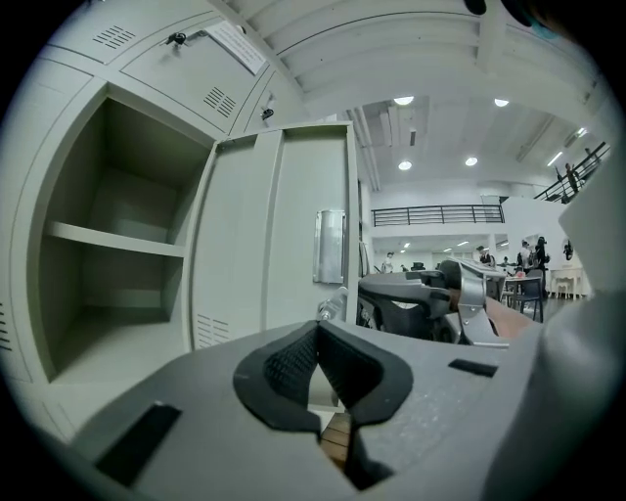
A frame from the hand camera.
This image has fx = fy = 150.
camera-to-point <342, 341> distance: 8 centimeters
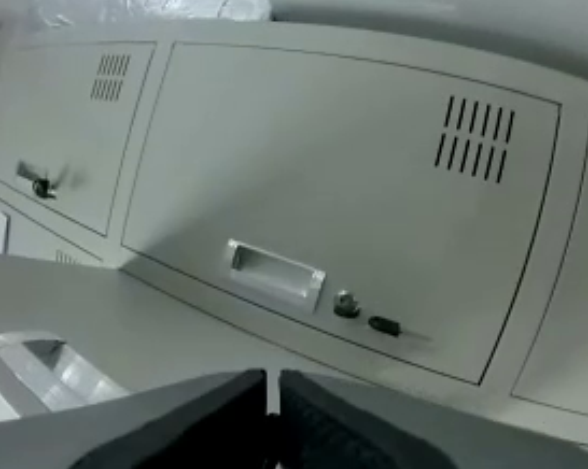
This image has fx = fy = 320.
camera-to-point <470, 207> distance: 26 centimeters
